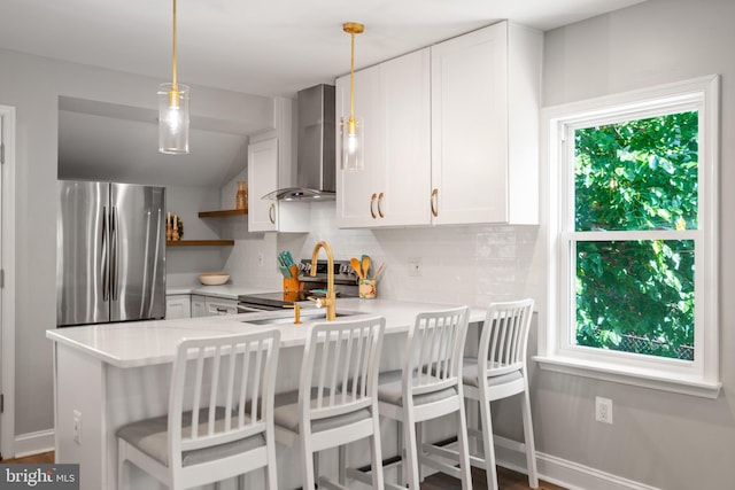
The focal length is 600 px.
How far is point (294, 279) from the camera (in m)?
4.965
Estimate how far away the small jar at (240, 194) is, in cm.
573.8
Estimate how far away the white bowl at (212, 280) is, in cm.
588.9
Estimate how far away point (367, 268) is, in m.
4.418
